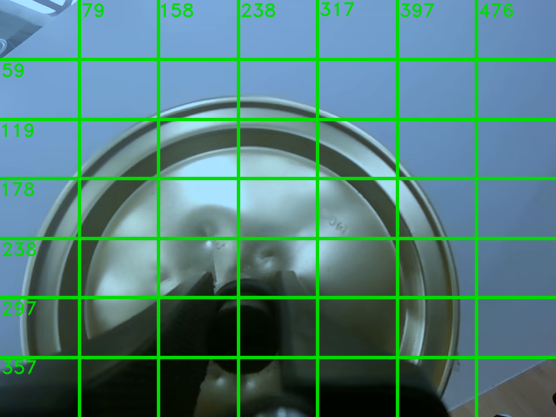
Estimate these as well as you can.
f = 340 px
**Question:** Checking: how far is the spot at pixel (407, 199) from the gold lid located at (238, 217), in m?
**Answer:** 0.076

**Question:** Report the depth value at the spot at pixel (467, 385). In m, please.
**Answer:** 0.575

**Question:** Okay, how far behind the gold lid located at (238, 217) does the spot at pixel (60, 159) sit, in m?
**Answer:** 0.214

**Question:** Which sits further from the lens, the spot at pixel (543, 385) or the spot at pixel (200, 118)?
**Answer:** spot at pixel (543, 385)

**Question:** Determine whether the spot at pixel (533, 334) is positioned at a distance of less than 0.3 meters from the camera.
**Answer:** no

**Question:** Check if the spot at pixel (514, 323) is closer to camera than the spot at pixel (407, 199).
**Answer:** no

